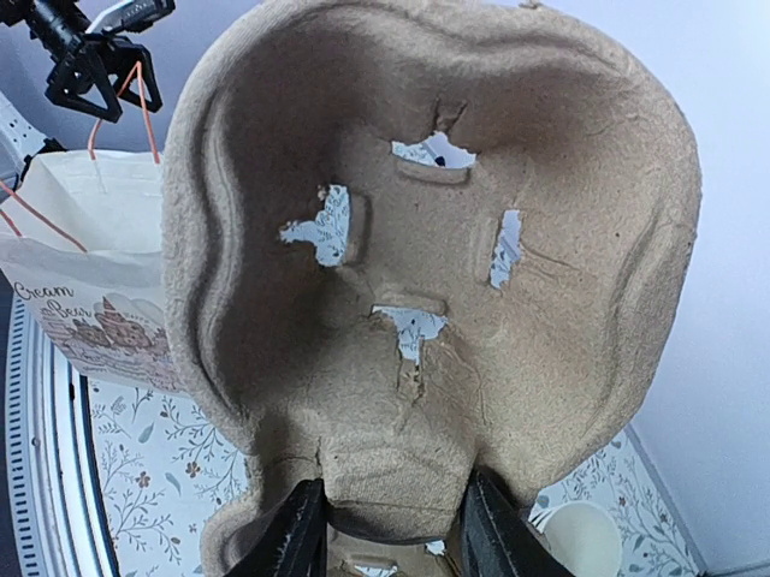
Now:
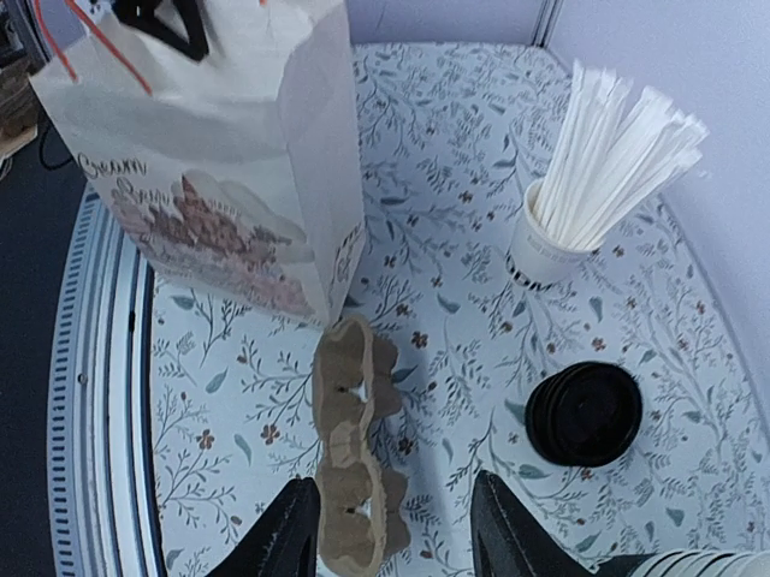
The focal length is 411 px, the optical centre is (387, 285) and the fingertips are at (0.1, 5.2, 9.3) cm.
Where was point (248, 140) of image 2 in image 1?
[153, 274]
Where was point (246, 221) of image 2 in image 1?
[151, 325]
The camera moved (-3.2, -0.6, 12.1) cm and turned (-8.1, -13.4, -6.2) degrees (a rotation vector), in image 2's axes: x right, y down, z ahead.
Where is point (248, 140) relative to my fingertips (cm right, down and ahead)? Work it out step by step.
Match in image 1: (153, 274)
Lens distortion: too large to triangulate
Depth by eye ≈ 19.3 cm
Right of the camera ≈ -7.1 cm
Down from the camera ≈ -7.5 cm
From the fingertips = (right, down, depth) - fingertips = (-7.1, -7.5, 19.3) - (0.1, 5.2, 9.3) = (-7.2, -12.7, 10.0) cm
Between the fingers? no
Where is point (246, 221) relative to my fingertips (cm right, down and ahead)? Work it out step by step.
Match in image 1: (151, 325)
Lens distortion: too large to triangulate
Depth by eye ≈ 26.1 cm
Right of the camera ≈ -9.4 cm
Down from the camera ≈ -4.3 cm
From the fingertips = (right, down, depth) - fingertips = (-9.4, -4.3, 26.1) - (0.1, 5.2, 9.3) = (-9.5, -9.5, 16.8) cm
Between the fingers? no
